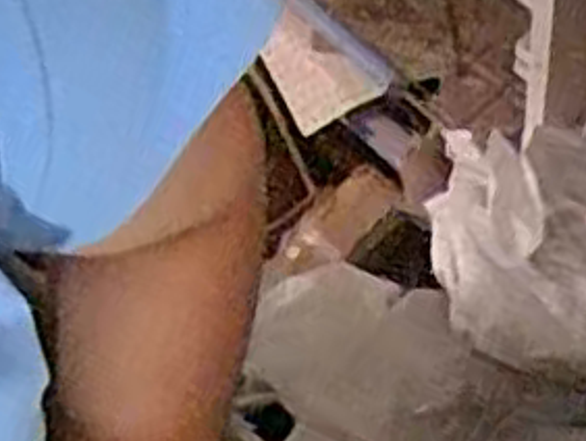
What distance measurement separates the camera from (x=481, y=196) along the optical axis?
790mm

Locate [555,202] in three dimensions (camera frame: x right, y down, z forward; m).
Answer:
(0.164, -0.011, 0.738)

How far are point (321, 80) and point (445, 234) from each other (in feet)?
1.022

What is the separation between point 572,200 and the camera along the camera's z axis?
0.741 m

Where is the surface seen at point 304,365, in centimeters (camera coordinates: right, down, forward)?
(0.7, 9.1, 75.2)

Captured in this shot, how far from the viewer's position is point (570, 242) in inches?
28.81

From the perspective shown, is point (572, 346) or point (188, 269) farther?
point (572, 346)

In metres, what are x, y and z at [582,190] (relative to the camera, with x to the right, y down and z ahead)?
(0.186, -0.020, 0.760)

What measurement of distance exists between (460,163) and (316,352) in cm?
24.3

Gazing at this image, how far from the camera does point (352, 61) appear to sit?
104.5cm

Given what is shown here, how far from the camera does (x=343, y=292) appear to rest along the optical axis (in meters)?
0.775

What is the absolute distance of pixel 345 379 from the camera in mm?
756

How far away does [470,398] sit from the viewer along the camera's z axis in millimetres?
767

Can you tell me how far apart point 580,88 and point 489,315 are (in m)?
0.221

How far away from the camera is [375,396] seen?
0.756 meters

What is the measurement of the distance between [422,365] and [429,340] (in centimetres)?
1.7

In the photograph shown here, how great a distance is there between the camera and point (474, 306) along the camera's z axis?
30.01 inches

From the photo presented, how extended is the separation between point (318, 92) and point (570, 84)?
27.6 cm

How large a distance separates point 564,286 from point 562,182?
0.069m
